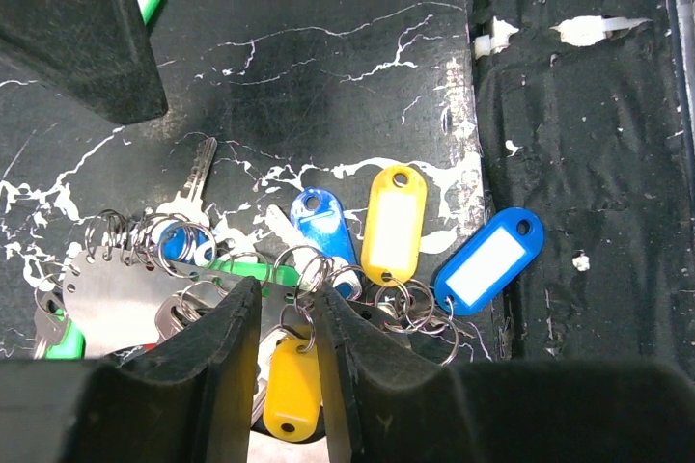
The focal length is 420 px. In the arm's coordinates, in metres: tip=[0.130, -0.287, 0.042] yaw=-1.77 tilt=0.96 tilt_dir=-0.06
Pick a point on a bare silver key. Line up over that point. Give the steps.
Bare silver key: pixel (51, 322)
Going straight down, the gripper lands at: (295, 283)
Gap right in the image ≈ -0.120 m
Gap up in the image ≈ -0.020 m
Image right, in the arm's axes = (cos(yaw), sin(yaw)) = (cos(-1.77), sin(-1.77)) = (-0.198, -0.980)
Image up, in the arm's axes = (-sin(yaw), cos(yaw)) = (0.980, -0.198)
Move = gap right × image right + gap up × image up = -0.120 × (-0.198, -0.980) + (-0.020) × (0.980, -0.198) = (0.004, 0.122) m
New position = tip + move = (0.130, -0.287) + (0.004, 0.122) = (0.134, -0.165) m
Distance to move = √(0.004² + 0.122²) = 0.122 m
Lined up before the move (within 0.02 m)? 0.122 ≥ 0.02, so no
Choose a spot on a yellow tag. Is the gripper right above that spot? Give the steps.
Yellow tag: pixel (398, 193)
Going straight down, the gripper lands at: (295, 283)
Gap right in the image ≈ 0.040 m
Gap up in the image ≈ 0.036 m
Image right, in the arm's axes = (cos(yaw), sin(yaw)) = (cos(-1.77), sin(-1.77)) = (-0.198, -0.980)
Image up, in the arm's axes = (-sin(yaw), cos(yaw)) = (0.980, -0.198)
Move = gap right × image right + gap up × image up = 0.040 × (-0.198, -0.980) + 0.036 × (0.980, -0.198) = (0.027, -0.046) m
New position = tip + move = (0.130, -0.287) + (0.027, -0.046) = (0.157, -0.333) m
Distance to move = √(0.027² + (-0.046)²) = 0.053 m
Lined up (within 0.02 m)? 0.053 ≥ 0.02, so no
